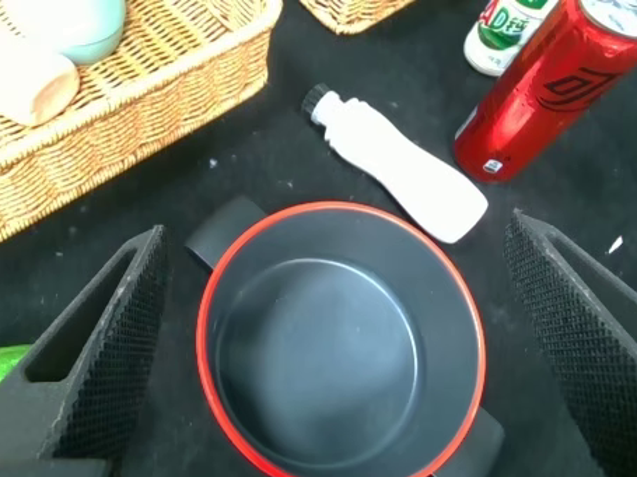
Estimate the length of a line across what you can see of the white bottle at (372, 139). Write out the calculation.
Real size: about 14.9 cm
Opposite edges: (315, 88), (472, 227)
Size in the image = sqrt((472 - 315)^2 + (227 - 88)^2) = 210 px
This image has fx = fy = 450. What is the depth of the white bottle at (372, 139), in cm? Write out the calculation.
Distance = focal length * real size / size in the image = 450 * 14.9 / 210 = 31.9 cm
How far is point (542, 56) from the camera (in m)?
0.263
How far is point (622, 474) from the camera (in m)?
0.080
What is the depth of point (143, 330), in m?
0.099
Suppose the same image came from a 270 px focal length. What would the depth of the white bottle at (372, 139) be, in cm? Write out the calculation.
Distance = focal length * real size / size in the image = 270 * 14.9 / 210 = 19.2 cm
